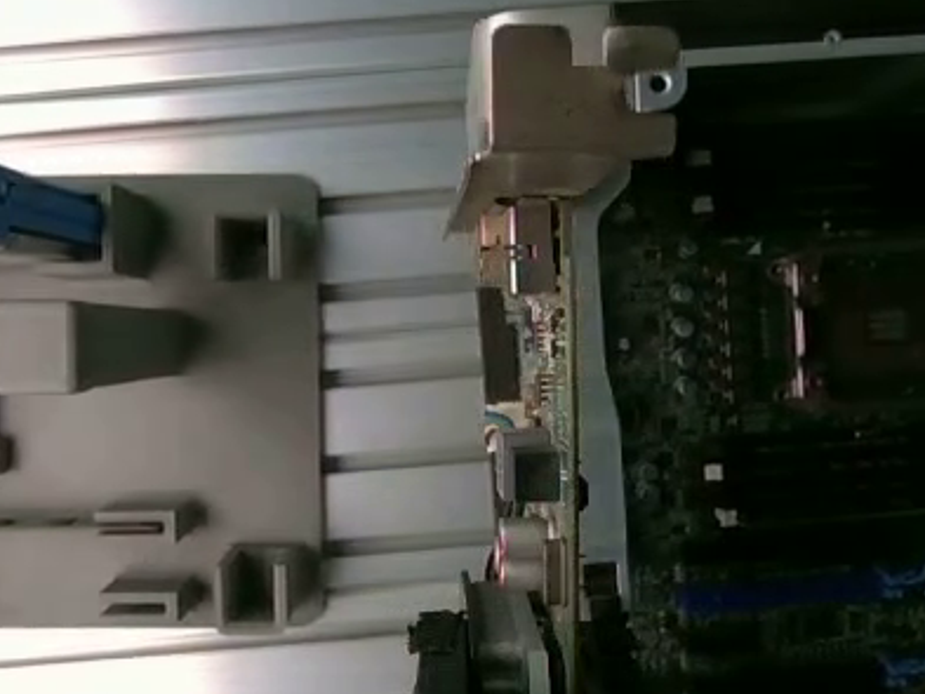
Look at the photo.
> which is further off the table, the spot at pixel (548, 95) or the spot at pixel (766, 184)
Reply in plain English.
It's the spot at pixel (548, 95).
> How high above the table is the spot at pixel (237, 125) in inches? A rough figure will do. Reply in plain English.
It's 0 inches up.
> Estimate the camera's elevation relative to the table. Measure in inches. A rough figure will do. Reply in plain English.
It's 17 inches up.
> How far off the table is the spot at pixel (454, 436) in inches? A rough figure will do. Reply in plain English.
Its height is 0 inches.
